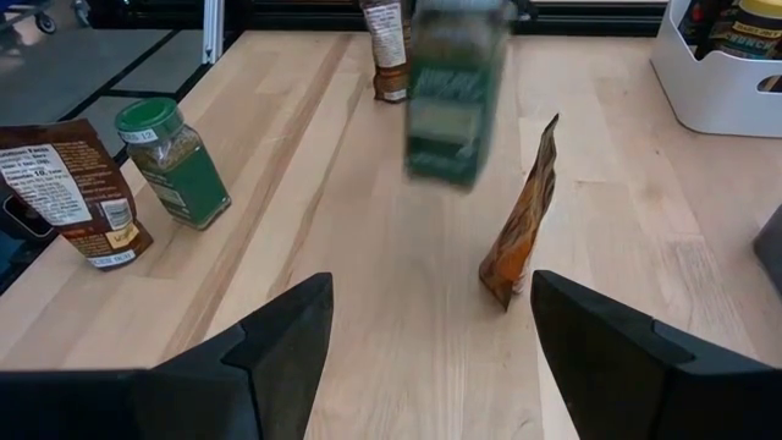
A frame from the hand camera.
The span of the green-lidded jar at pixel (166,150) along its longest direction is 4 in.
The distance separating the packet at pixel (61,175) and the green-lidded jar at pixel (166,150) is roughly 3 in.
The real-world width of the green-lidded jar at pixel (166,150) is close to 2 in.
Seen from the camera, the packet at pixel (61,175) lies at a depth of 11 in.
